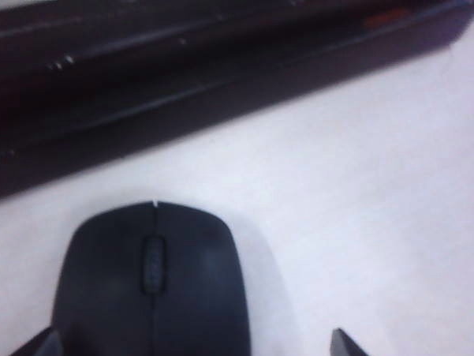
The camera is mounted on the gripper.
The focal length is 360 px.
the small rounded black mouse depth along approach from the gripper tips (inches) = 0.2
the small rounded black mouse L-R distance from jaws (inches) = 0.5 left
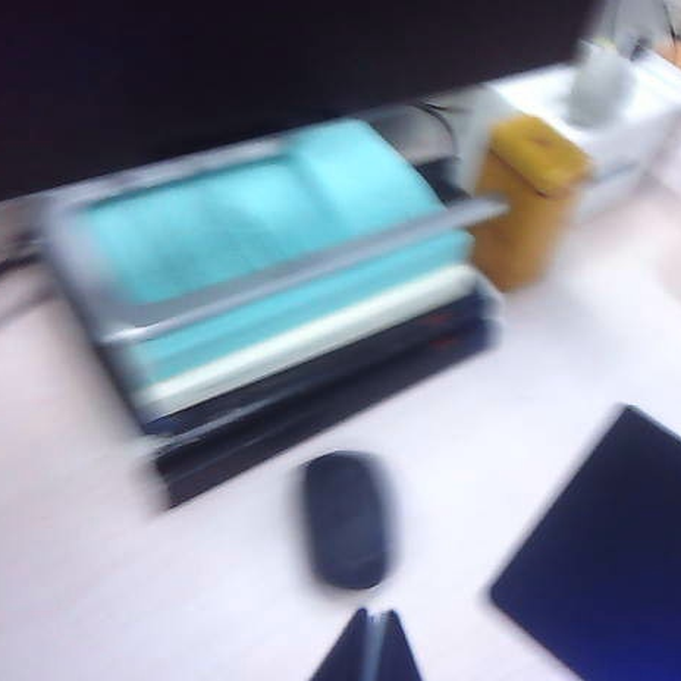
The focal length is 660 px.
the black mouse depth along approach from the gripper tips (inches) = 10.2
the black mouse L-R distance from jaws (inches) = 2.1 left
